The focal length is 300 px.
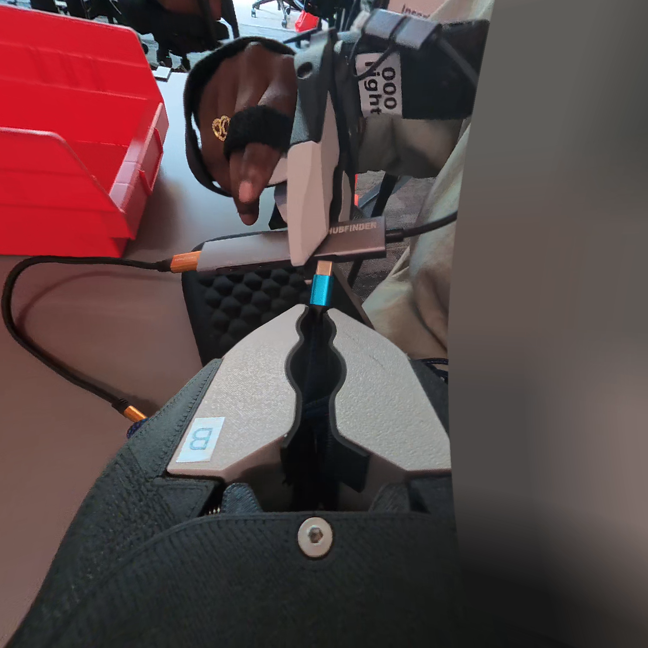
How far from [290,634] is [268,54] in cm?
23.9

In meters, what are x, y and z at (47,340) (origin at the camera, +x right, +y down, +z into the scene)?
(-0.190, 0.012, 0.200)

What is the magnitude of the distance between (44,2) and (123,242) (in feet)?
5.43

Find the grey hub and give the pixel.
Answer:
[256,248]

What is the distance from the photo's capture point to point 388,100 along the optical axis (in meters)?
0.21

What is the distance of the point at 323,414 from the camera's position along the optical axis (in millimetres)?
189

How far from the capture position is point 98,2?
2225mm

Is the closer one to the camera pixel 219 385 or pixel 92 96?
pixel 219 385

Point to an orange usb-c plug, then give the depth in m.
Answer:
(186,261), 0.171 m

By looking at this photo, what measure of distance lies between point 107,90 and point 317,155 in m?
0.32

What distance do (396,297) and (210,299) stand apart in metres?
0.19

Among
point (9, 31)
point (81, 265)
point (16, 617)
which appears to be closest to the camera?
point (16, 617)

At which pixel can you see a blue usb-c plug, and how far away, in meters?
(321,288), 0.143 meters

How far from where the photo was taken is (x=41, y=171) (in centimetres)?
17.4

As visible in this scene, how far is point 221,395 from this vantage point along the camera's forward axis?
8.1 cm

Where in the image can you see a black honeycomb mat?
(248, 308)

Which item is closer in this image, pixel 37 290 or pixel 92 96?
pixel 37 290

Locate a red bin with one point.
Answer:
[56,132]

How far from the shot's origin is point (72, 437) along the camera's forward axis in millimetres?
169

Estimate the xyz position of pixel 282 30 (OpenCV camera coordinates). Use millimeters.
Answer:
(-468, -3215, 3364)

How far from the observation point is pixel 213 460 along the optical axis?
64 millimetres

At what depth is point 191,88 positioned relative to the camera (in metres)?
0.18
